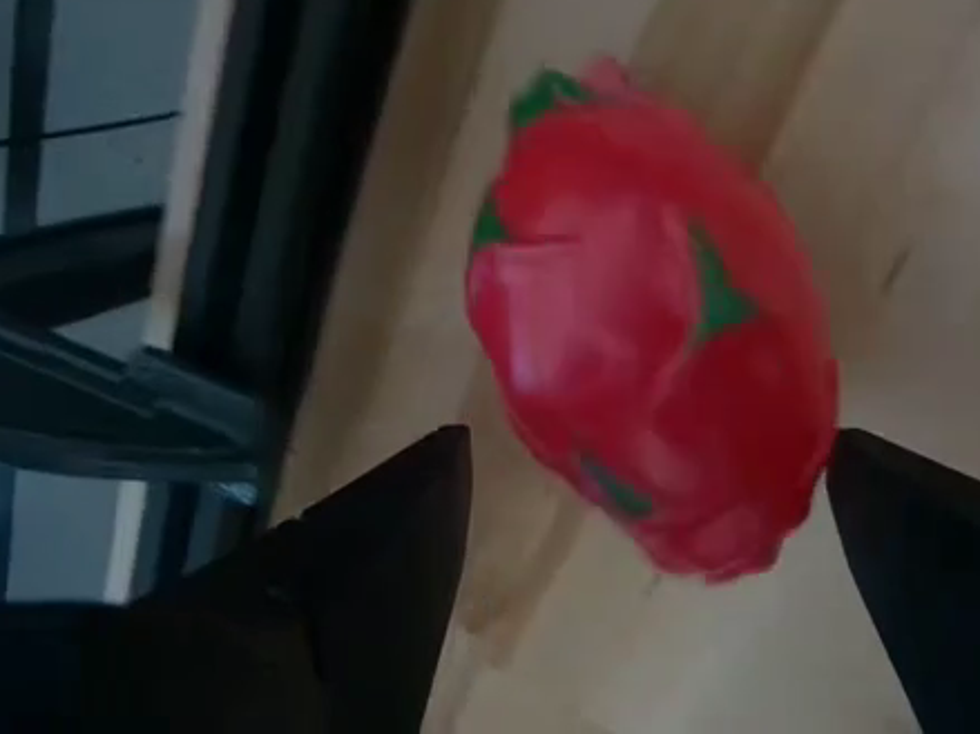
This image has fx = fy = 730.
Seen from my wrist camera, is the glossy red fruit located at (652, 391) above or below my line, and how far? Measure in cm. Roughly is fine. Jog 2 cm up.
